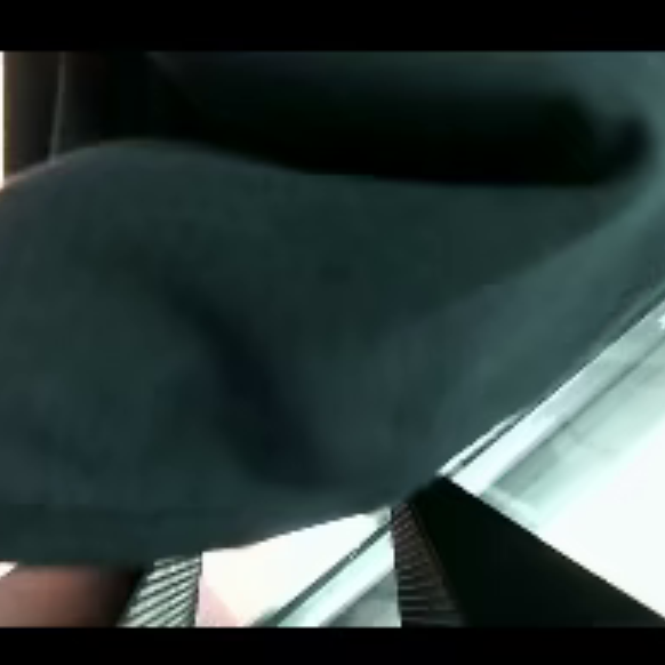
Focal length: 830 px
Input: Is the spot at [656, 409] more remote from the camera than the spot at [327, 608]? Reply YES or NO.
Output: YES
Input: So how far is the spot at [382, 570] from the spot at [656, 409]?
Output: ~12 centimetres
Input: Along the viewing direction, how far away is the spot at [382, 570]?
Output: ~27 centimetres
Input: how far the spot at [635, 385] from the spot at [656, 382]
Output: ~1 centimetre
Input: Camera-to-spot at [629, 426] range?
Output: ~30 centimetres
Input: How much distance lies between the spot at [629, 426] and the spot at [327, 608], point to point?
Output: ~13 centimetres
